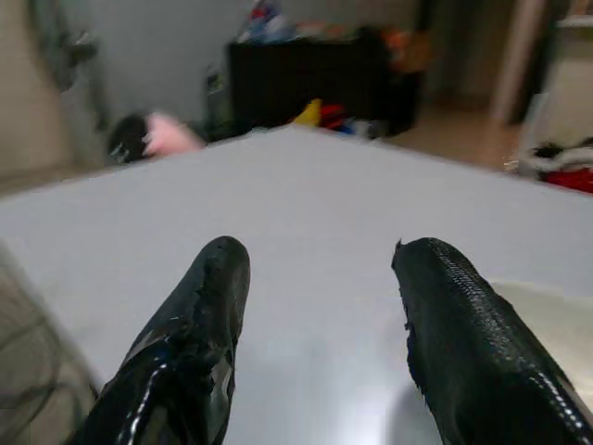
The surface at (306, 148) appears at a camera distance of 83.8 cm.
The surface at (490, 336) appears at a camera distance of 6.1 cm.
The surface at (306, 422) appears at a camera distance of 23.7 cm.
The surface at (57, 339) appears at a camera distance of 29.4 cm.
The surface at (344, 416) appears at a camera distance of 24.2 cm.
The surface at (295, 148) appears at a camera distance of 83.8 cm.
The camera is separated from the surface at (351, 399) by 25.4 cm.
